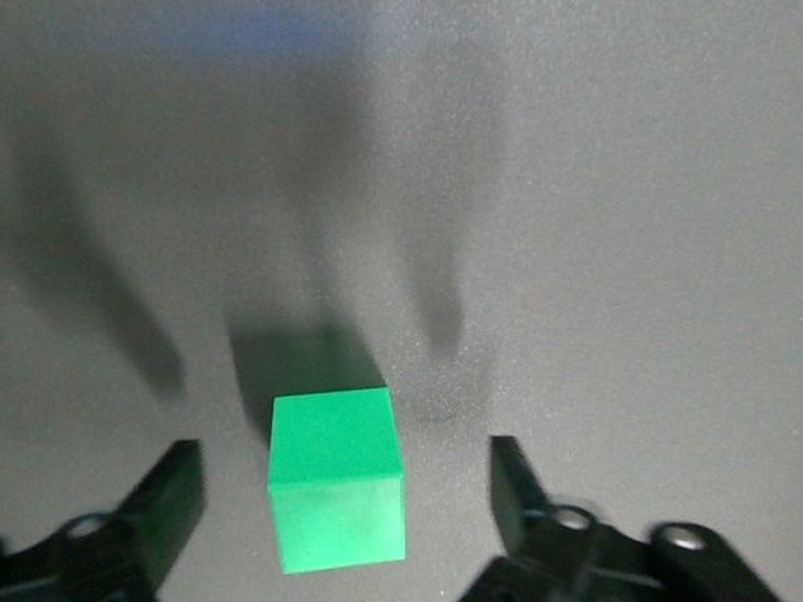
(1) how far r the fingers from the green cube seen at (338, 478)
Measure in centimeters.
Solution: 3.4 centimeters.
